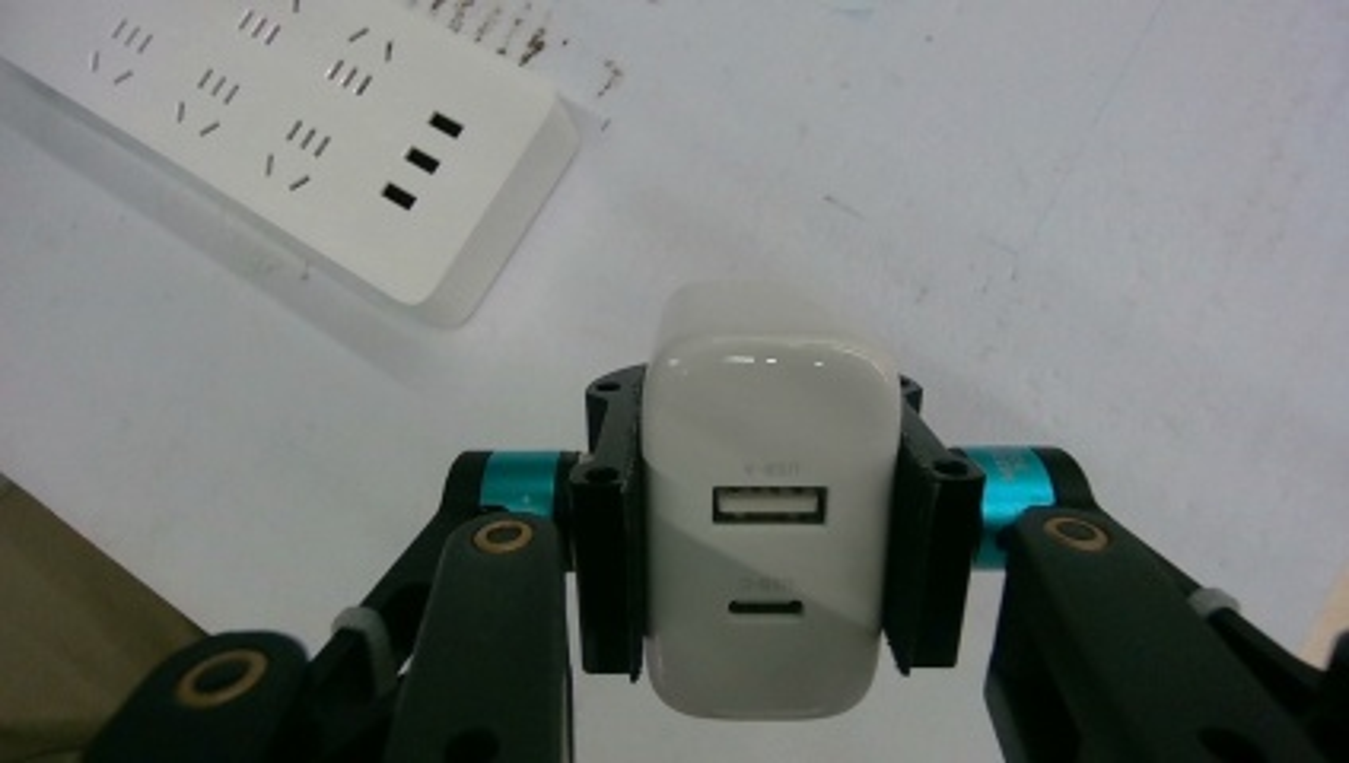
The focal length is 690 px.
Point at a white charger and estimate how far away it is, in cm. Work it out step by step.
Position in the image: (771, 392)
Opposite edges: (647, 500), (889, 500)
Apparent size = 889 - 647 = 242 px
Actual size ≈ 3.0 cm
Distance from the camera = focal length · actual size / apparent size = 690 · 3.0 / 242 = 8.6 cm
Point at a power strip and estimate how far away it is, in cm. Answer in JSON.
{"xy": [357, 125], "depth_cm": 22.7}
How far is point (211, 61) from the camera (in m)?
0.238
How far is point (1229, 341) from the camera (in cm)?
20.5
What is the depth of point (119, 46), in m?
0.243
